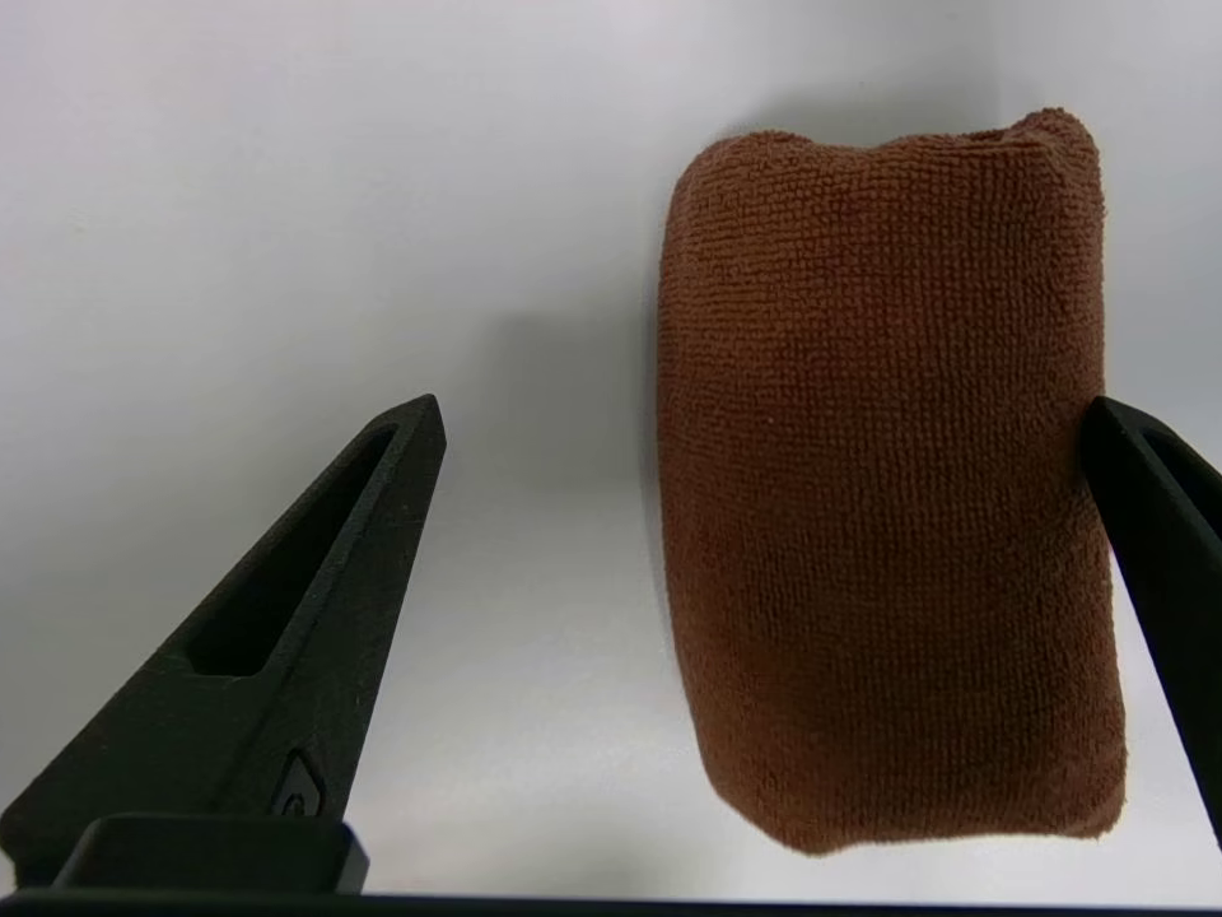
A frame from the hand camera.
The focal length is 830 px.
Query: The dark brown towel roll: how wide? A rough figure will do.
Result: 67 millimetres.
Query: The dark brown towel roll, length end to end? A rough figure will do.
Result: 111 millimetres.
Query: How far is the dark brown towel roll from me, looking through this camera? A rough figure will do.
Result: 123 millimetres.
